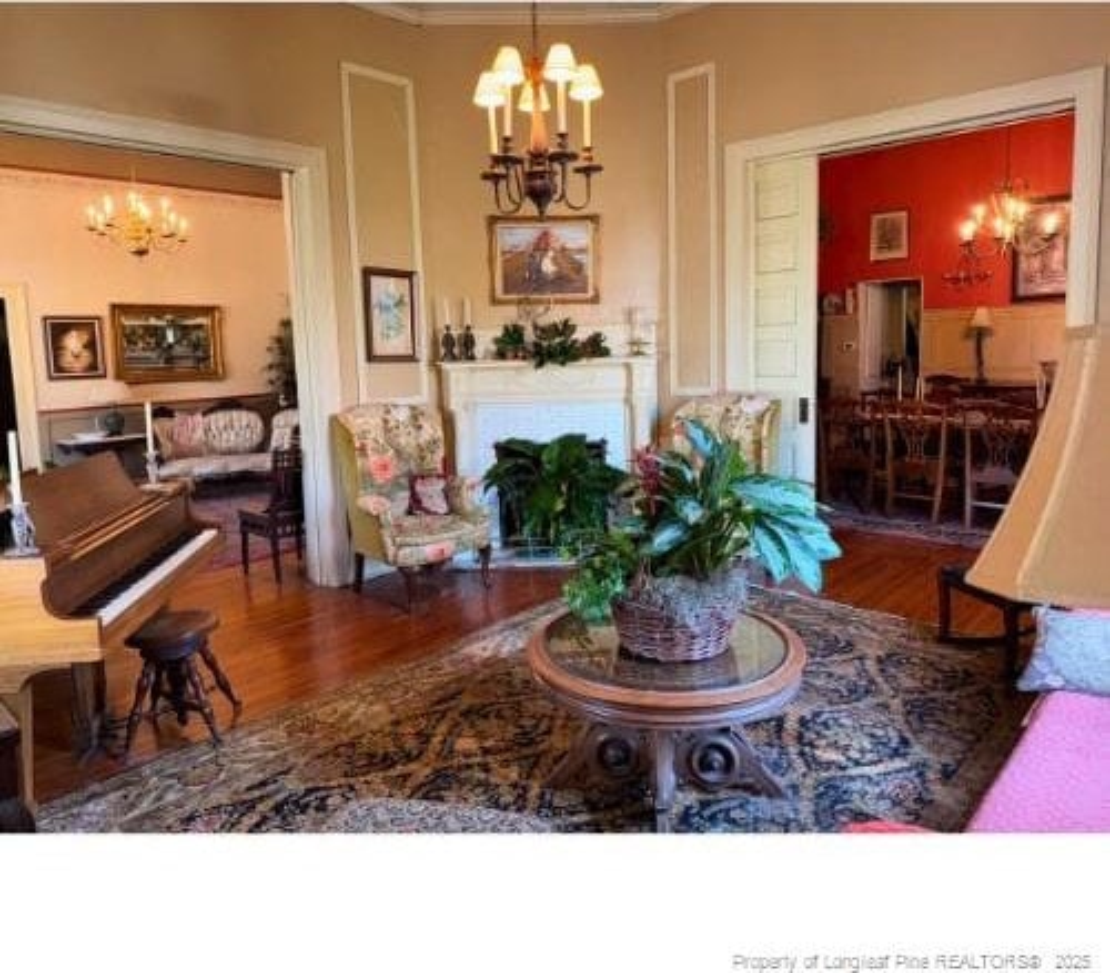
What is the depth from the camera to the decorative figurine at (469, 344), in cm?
572.9
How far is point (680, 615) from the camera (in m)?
2.354
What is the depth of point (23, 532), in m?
2.534
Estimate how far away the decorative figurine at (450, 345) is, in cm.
569.5
